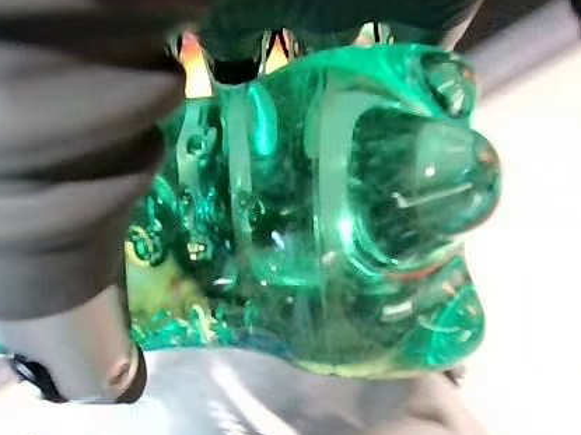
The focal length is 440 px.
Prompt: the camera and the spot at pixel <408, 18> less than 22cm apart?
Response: yes

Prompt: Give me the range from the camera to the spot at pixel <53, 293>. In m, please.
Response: ~0.072m

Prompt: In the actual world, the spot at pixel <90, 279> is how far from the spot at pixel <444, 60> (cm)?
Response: ~9.9cm

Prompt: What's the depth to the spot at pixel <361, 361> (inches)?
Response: ~5.2in

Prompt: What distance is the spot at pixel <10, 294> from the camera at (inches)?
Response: ~2.7in

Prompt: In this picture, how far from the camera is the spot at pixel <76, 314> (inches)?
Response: ~3.1in

